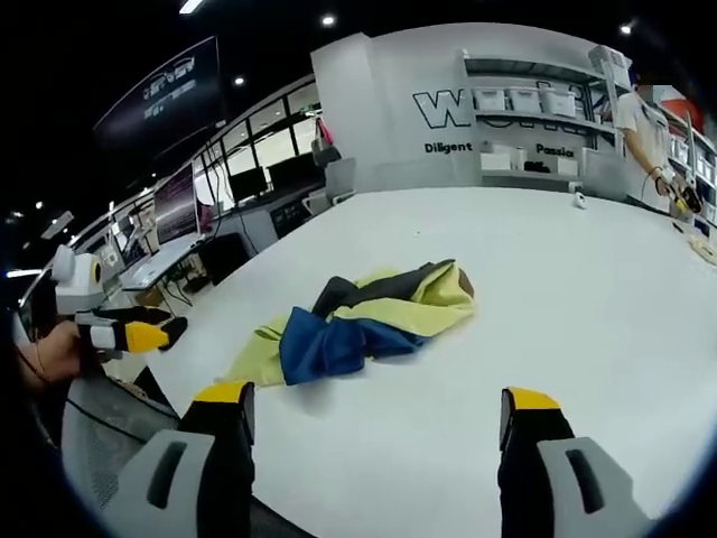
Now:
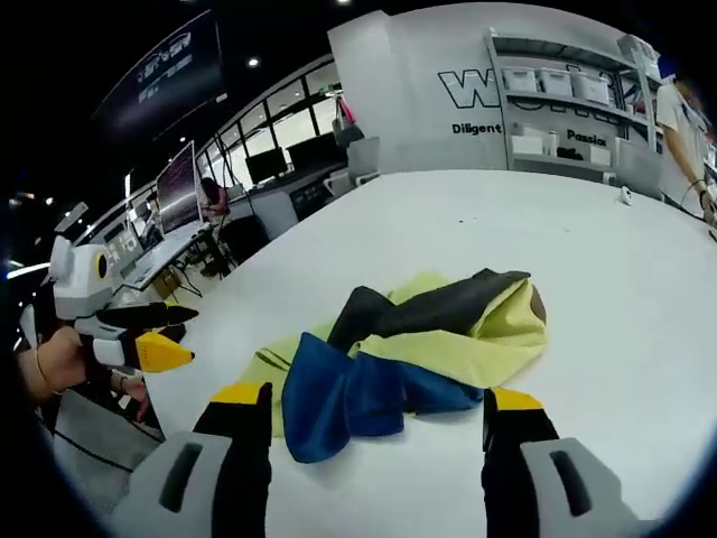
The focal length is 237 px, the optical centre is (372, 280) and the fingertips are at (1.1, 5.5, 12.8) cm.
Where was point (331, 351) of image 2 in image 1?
[314, 318]
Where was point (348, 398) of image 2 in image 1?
[326, 347]
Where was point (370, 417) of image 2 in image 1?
[341, 361]
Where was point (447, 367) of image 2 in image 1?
[392, 319]
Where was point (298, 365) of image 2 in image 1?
[291, 328]
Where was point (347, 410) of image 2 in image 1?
[326, 356]
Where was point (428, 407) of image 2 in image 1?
[379, 348]
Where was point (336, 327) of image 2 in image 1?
[318, 303]
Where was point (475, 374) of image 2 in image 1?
[414, 325]
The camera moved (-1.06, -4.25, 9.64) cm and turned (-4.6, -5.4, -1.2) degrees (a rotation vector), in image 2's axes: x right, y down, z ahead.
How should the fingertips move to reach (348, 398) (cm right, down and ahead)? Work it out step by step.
Same point in image 1: (326, 347)
Lens distortion: too large to triangulate
Depth: about 17.4 cm
Right of the camera: about -2.0 cm
Down from the camera: about 9.5 cm
From the fingertips = (right, down, depth) - fingertips = (-2.0, 9.5, 17.4) - (1.1, 5.5, 12.8) = (-3.1, 4.0, 4.6) cm
Is that point where the fingertips would close? no
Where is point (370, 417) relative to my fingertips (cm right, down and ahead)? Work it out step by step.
Same point in image 1: (341, 361)
Lens distortion: too large to triangulate
Depth: about 17.2 cm
Right of the camera: about -0.2 cm
Down from the camera: about 11.3 cm
From the fingertips = (right, down, depth) - fingertips = (-0.2, 11.3, 17.2) - (1.1, 5.5, 12.8) = (-1.3, 5.8, 4.4) cm
Is that point where the fingertips would close? no
